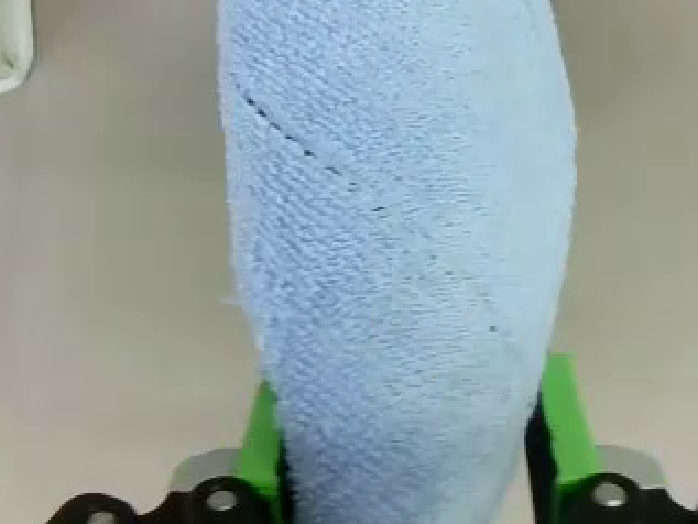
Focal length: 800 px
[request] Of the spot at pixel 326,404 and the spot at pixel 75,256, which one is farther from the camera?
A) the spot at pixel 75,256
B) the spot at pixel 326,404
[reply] A)
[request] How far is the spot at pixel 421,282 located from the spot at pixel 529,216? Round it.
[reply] 2 cm
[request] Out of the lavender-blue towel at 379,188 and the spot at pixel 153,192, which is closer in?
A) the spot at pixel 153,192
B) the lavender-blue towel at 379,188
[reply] B)
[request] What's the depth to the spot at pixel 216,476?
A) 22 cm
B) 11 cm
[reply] B)
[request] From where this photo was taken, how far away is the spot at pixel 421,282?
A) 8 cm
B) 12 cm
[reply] B)
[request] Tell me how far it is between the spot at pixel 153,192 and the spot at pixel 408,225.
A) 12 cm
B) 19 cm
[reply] B)
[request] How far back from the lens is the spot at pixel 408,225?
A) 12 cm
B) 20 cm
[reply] A)
